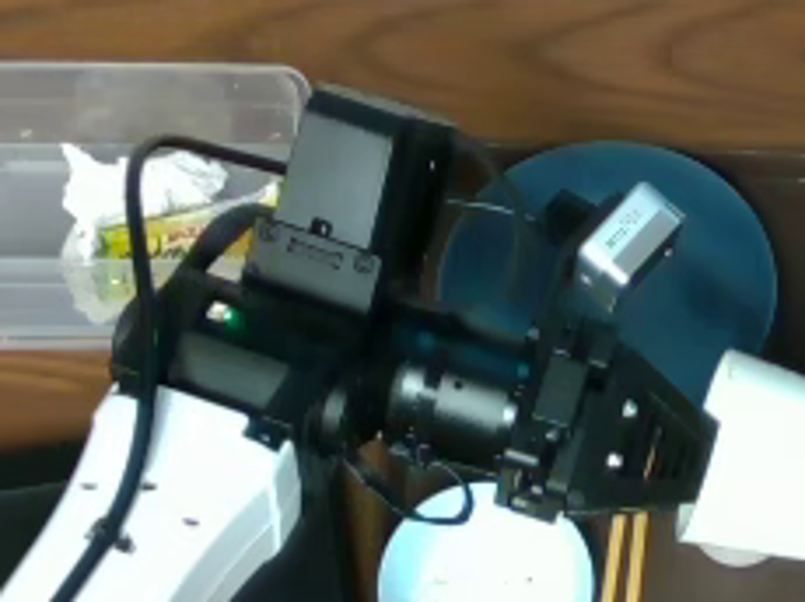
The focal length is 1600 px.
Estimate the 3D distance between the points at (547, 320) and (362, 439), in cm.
8.0
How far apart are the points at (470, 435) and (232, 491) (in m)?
0.127
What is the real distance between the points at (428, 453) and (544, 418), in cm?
4.7
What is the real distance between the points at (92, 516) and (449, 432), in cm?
15.8
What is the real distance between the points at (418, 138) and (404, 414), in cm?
10.3
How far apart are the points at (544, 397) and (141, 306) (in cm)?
15.8
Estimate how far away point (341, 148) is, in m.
0.568
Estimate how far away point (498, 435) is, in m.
0.605
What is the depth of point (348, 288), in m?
0.578
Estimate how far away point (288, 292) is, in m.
0.584
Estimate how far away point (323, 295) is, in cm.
58.1
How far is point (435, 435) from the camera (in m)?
0.610
